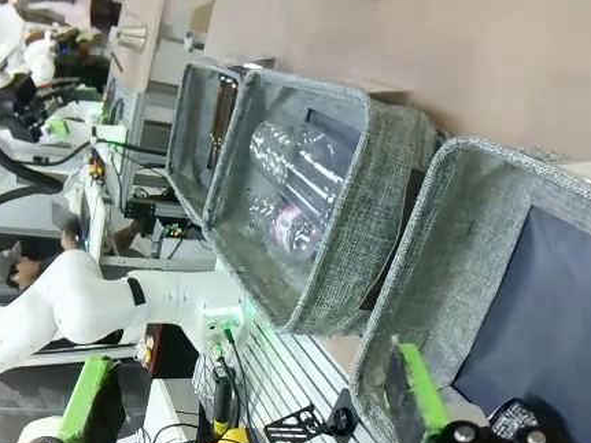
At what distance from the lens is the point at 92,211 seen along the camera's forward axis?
2.401 metres

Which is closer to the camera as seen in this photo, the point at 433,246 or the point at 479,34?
the point at 433,246

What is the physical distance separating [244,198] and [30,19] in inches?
194.47

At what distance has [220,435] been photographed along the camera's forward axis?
3.316ft

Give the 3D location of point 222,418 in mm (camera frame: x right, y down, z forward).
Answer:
(-152, 431, 1019)

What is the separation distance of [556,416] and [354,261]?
0.659ft

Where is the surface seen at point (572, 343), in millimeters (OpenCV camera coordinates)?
(192, 81, 300)

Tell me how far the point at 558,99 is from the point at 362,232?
18.9 cm

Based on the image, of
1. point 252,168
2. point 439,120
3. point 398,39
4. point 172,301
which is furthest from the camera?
point 172,301

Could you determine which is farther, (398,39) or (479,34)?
(398,39)

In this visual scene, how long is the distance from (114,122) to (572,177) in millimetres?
2417

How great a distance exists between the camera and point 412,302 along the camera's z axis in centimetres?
37.8

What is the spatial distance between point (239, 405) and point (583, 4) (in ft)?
3.144

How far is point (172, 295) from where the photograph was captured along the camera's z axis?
0.969 m

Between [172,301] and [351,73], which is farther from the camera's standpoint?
[172,301]

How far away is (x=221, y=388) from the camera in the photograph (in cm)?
101.9

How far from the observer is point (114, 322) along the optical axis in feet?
2.953

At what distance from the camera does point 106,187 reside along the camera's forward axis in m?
2.406

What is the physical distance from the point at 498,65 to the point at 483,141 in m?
0.133

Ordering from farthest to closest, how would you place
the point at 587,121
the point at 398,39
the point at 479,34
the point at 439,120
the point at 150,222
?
the point at 150,222, the point at 398,39, the point at 439,120, the point at 479,34, the point at 587,121

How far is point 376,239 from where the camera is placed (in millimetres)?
406

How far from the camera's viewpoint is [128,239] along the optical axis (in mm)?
2415

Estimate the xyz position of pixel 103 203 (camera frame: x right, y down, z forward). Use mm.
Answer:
(-945, -91, 2333)
